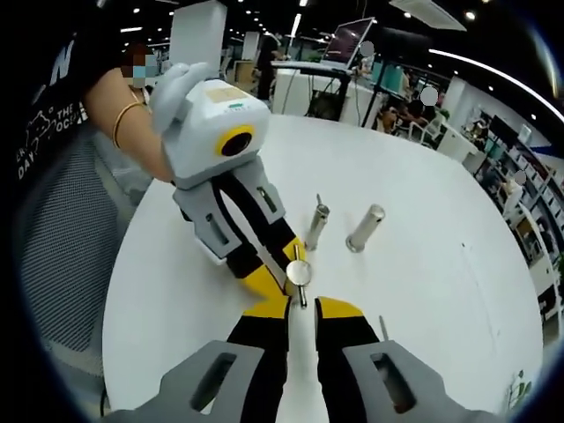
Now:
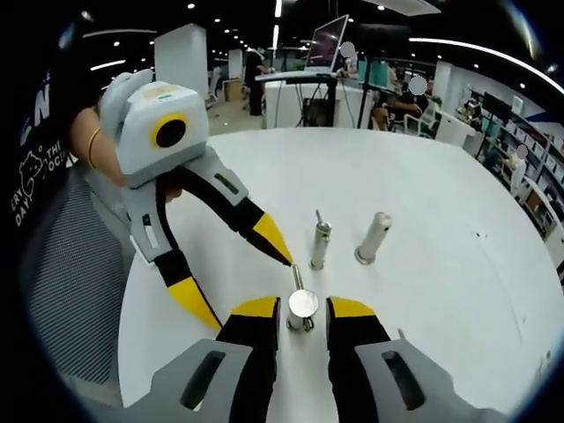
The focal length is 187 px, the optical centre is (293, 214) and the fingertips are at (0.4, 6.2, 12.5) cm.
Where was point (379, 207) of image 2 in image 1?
[375, 200]
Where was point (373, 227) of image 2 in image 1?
[367, 217]
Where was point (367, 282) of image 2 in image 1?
[354, 269]
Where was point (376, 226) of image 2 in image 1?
[370, 216]
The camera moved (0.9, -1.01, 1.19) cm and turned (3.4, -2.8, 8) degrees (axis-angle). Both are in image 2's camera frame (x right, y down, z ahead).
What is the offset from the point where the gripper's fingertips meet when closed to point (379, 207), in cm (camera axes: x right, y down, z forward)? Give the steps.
In image 1: (375, 200)
Lens distortion: small
Corrected for the turn = (375, 200) rotated by (-3.4, 2.8, -8) degrees = (384, 199)
Parallax in y = 199 − 207 = -8 px, too small to triangulate
Depth by eye ≈ 26.9 cm
Right of the camera ≈ 13.4 cm
Down from the camera ≈ -1.1 cm
From the fingertips = (right, down, depth) − fingertips = (13.4, -1.1, 26.9) − (0.4, 6.2, 12.5) = (13.0, -7.3, 14.4) cm
Between the fingers? no
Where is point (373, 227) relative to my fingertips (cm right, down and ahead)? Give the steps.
In image 1: (367, 217)
Lens distortion: too large to triangulate
Depth by eye ≈ 17.1 cm
Right of the camera ≈ 7.8 cm
Down from the camera ≈ 1.2 cm
From the fingertips = (right, down, depth) − fingertips = (7.8, 1.2, 17.1) − (0.4, 6.2, 12.5) = (7.4, -5.0, 4.6) cm
Between the fingers? no
